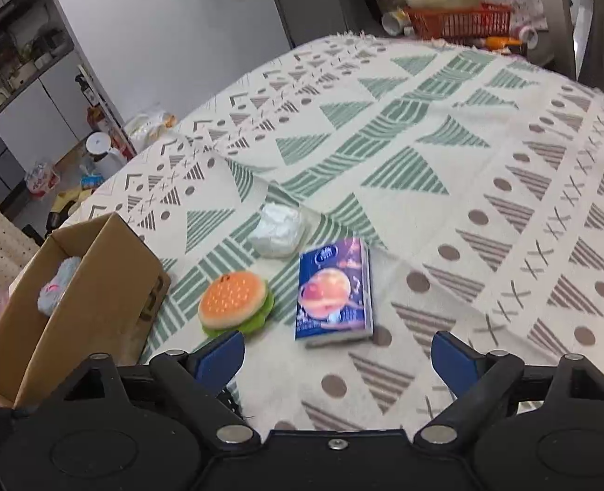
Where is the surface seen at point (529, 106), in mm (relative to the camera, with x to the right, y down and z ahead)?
(261, -165, 319)

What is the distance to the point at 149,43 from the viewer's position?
118.6cm

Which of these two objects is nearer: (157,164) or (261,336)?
(261,336)

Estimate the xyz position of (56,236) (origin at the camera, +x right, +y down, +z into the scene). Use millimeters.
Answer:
(-290, -11, 334)

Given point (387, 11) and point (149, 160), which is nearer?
point (149, 160)

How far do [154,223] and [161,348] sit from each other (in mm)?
208

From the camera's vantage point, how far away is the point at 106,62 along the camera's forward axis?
112.0 cm

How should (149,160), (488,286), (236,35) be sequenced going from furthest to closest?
(236,35) → (149,160) → (488,286)

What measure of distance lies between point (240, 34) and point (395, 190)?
151.9 cm

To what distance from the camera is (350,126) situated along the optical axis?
408mm

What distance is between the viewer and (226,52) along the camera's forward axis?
4.677ft

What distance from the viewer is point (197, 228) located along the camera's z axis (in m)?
0.385

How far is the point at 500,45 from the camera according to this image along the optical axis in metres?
0.454

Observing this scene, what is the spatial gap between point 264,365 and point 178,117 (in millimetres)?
1469

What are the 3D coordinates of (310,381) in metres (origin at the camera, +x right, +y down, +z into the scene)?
(0.005, 0.092, 0.224)

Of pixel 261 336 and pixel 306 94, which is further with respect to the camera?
pixel 306 94

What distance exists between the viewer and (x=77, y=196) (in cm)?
165.5

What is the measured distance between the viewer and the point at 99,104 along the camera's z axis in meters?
1.420

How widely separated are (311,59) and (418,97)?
0.285 meters

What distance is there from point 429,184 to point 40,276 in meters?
0.427

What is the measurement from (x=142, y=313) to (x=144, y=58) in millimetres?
1359

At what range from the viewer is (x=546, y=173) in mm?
260

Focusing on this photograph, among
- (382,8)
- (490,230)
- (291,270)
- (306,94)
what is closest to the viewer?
(490,230)
